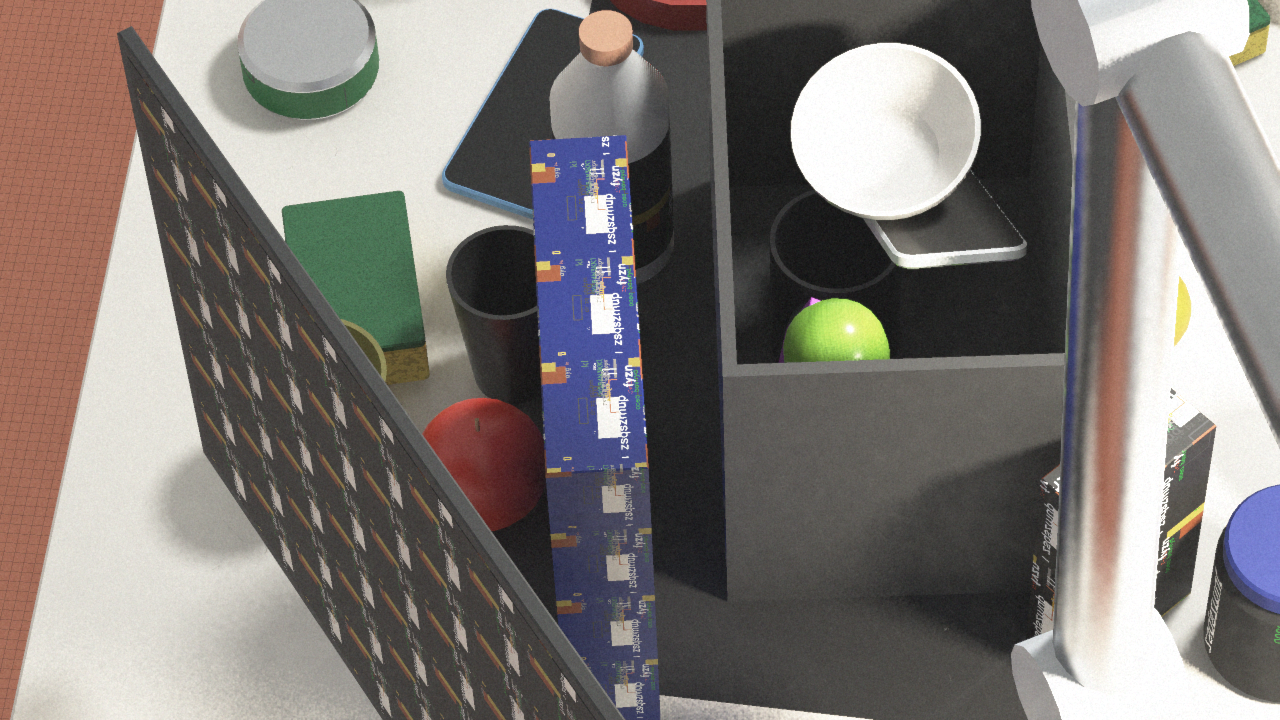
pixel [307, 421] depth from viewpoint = 1.93 m
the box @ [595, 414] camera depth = 2.04 m
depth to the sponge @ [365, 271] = 2.39 m
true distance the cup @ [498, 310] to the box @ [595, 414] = 0.35 m
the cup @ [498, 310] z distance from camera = 2.38 m
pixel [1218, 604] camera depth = 2.21 m
